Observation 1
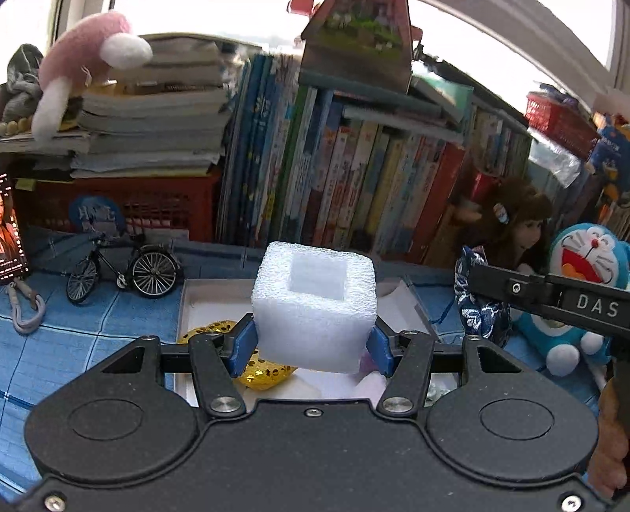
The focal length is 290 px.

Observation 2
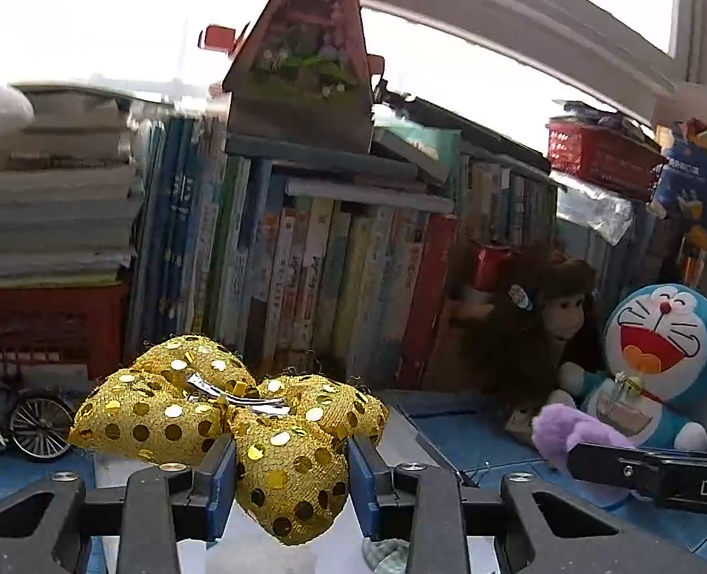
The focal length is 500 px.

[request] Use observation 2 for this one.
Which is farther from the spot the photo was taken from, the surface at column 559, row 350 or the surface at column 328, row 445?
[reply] surface at column 559, row 350
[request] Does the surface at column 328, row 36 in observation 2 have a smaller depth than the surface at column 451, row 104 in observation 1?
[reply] no
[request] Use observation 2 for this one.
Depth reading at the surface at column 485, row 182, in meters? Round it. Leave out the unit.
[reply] 0.64
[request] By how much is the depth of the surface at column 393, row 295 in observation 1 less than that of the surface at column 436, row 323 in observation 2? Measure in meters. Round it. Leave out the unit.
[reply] 0.19
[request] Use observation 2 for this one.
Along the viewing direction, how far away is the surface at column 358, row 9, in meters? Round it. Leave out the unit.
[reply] 0.53
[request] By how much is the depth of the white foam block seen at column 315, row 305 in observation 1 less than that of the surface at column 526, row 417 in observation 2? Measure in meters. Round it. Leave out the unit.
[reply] 0.43
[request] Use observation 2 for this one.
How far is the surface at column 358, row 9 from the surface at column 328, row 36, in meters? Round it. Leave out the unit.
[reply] 0.05
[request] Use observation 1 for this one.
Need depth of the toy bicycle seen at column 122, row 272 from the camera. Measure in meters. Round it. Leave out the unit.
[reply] 0.33
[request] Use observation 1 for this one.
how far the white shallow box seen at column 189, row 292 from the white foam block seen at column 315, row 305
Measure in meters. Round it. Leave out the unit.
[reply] 0.26
